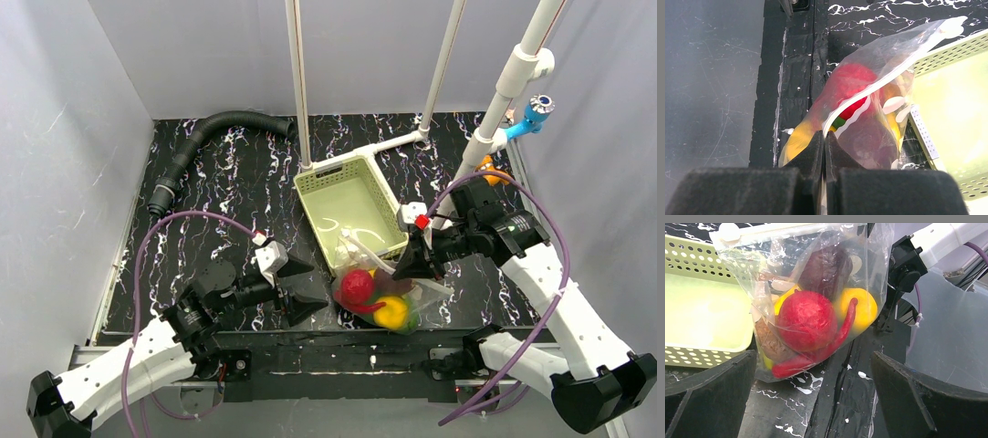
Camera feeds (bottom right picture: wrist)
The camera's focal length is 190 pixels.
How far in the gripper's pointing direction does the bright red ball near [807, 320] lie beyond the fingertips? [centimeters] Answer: 6 cm.
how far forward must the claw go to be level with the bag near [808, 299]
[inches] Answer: 3 in.
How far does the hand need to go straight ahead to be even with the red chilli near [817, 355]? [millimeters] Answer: 50 mm.
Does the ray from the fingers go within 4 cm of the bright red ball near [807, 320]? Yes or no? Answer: Yes.
